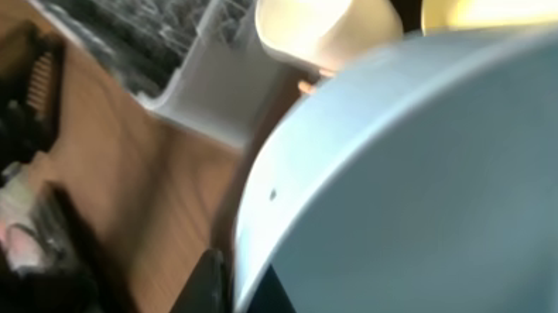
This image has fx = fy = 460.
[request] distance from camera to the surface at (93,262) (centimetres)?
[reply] 50.6
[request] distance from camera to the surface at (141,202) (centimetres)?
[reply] 48.5
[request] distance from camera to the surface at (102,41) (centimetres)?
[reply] 49.1
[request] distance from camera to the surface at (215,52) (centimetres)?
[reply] 32.9
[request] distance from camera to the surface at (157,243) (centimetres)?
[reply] 45.1
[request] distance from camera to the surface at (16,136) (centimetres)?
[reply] 32.0
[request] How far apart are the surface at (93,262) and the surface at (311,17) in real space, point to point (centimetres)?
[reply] 38.2
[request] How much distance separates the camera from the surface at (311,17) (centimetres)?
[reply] 27.8
